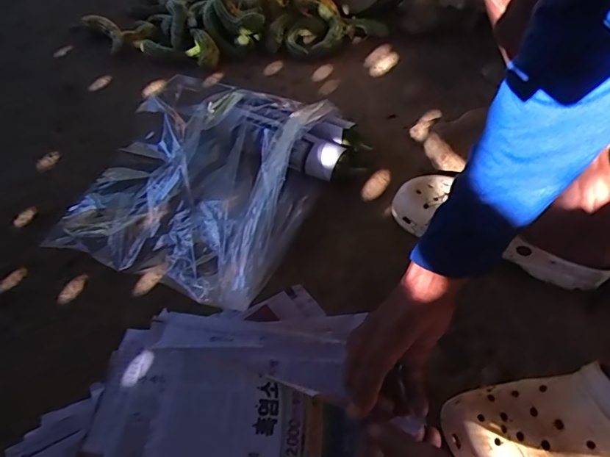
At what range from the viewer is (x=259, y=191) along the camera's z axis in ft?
1.746

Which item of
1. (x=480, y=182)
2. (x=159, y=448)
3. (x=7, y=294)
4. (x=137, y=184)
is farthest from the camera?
(x=137, y=184)

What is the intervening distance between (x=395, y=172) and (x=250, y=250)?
0.274 m

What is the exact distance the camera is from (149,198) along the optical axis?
0.620 m

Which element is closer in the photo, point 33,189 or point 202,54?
point 33,189

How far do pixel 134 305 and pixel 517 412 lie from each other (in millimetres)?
428

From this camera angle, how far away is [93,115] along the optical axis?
0.749 m

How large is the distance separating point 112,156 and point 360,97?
1.367ft

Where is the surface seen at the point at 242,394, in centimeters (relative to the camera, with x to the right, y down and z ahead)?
(-6.4, 17.1, 46.6)

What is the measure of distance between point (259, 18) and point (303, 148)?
0.354 m

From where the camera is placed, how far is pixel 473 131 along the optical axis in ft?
2.186

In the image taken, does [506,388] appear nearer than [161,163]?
Yes

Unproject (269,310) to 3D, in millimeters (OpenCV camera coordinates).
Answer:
(-42, 96, 529)

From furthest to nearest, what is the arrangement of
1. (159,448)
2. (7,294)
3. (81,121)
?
(81,121)
(7,294)
(159,448)

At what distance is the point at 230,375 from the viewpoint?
478mm

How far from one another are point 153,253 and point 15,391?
20.5 centimetres

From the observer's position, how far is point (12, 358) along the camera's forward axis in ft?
1.637

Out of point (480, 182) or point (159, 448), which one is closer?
point (480, 182)

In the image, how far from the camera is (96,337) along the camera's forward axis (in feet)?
1.698

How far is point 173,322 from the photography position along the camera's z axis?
518mm

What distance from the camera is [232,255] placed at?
1.699ft

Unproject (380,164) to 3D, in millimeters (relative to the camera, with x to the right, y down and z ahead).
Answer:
(110, -94, 660)

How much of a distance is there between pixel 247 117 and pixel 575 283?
475 millimetres
